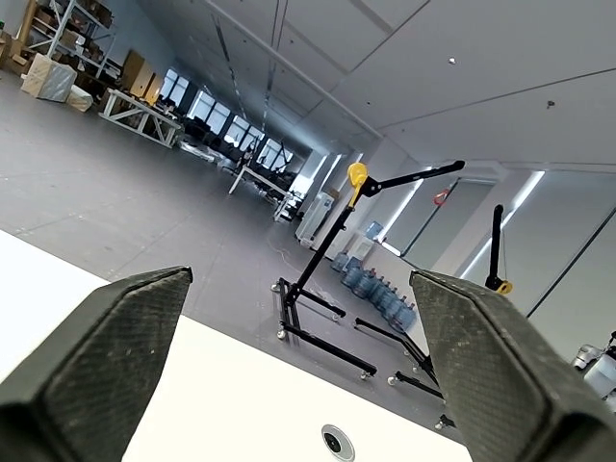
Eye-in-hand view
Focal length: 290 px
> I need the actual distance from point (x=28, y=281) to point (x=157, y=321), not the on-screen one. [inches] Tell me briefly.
Straight-line distance, point (x=28, y=281) to point (x=157, y=321): 16.0 inches.
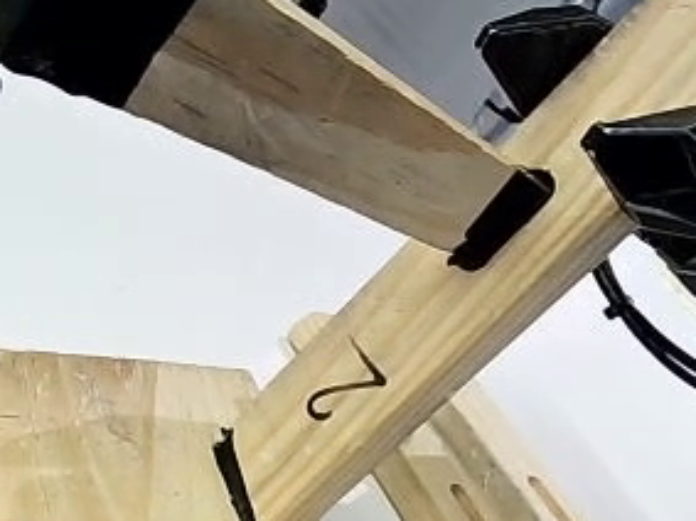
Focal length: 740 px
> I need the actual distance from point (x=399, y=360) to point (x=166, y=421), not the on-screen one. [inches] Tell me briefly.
Straight-line distance, point (x=399, y=360) to point (x=166, y=421): 2.8 inches.
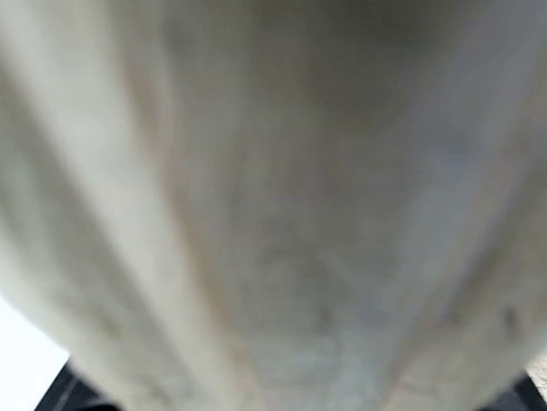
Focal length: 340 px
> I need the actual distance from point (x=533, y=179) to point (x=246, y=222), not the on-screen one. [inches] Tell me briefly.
Straight-line distance, point (x=533, y=179) to point (x=246, y=222): 2.1 inches.
